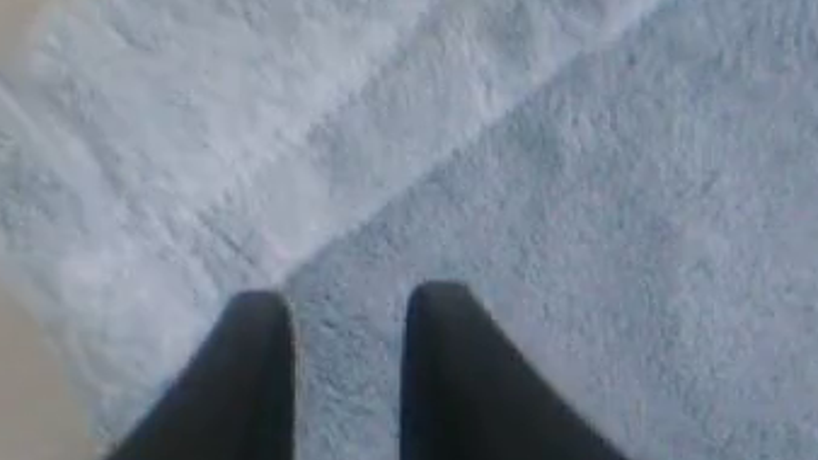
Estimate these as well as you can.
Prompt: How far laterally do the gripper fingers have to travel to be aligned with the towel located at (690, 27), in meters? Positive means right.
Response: 0.055

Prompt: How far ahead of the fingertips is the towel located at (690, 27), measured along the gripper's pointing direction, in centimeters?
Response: 8.7

